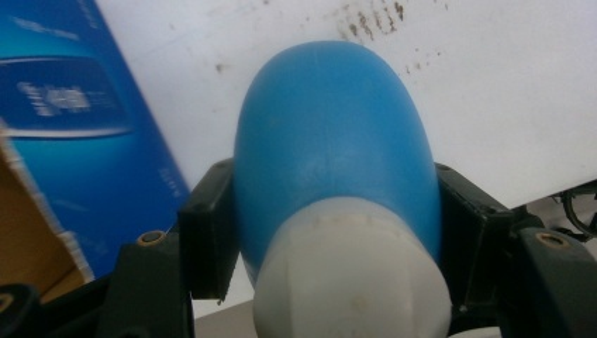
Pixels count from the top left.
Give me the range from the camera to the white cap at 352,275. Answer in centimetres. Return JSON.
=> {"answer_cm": 5.3}
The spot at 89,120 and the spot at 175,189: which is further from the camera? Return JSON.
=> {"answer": "spot at 175,189"}
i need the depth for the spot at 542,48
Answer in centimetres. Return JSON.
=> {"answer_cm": 29.1}
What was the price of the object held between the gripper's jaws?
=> The photo can't show what it cost, so I can't tell.
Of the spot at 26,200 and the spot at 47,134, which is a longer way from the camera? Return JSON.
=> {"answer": "spot at 26,200"}
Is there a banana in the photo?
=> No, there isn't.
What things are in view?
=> A blue and white bottle-like object, black gripper jaws, a blue printed box, a marked white surface and some dark cables.
